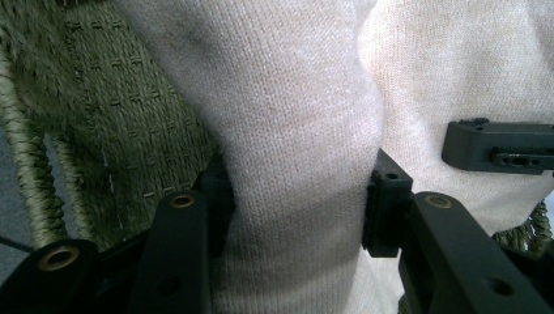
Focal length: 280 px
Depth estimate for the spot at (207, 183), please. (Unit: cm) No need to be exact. approx. 8 cm
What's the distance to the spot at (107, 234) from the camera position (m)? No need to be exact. approx. 0.17 m
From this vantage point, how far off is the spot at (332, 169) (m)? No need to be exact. approx. 0.08 m
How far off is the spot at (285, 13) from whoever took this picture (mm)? approx. 66 mm
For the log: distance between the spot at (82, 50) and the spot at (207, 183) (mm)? approx. 187 mm
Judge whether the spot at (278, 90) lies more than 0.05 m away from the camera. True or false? true
